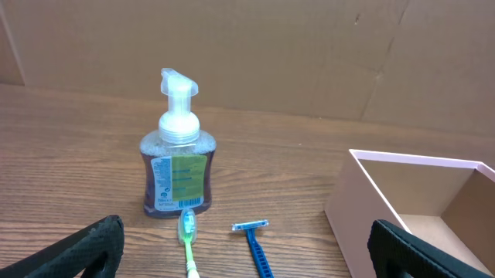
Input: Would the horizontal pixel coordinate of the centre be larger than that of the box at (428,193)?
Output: no
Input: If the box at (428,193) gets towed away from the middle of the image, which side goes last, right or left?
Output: left
